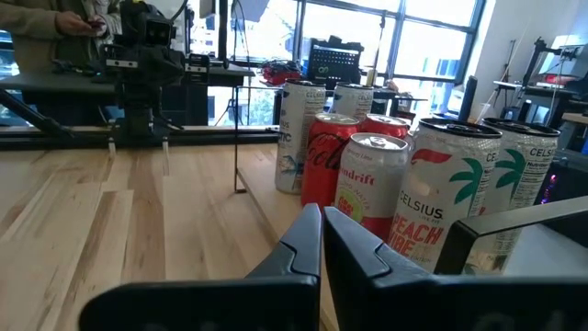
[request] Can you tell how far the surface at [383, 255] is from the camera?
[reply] 6.8 cm
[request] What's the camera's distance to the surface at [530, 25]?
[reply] 462.4 cm
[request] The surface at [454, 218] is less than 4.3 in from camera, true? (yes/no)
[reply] no
